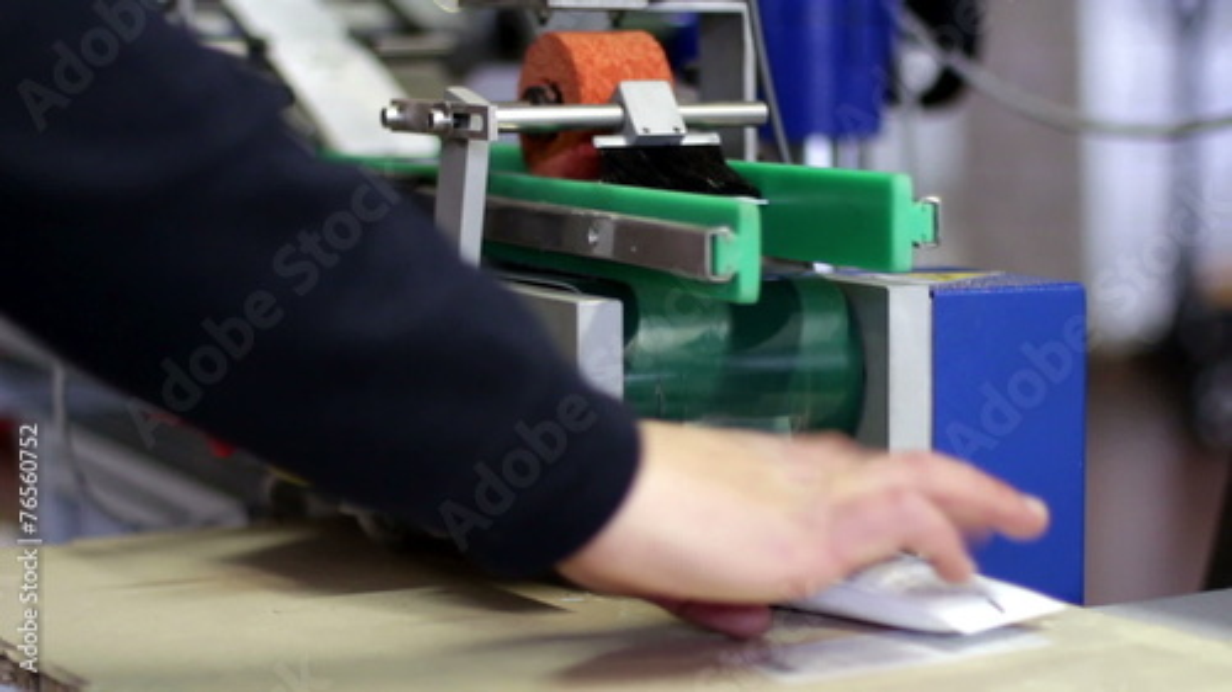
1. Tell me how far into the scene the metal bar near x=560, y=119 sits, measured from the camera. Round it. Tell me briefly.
1.2 metres.
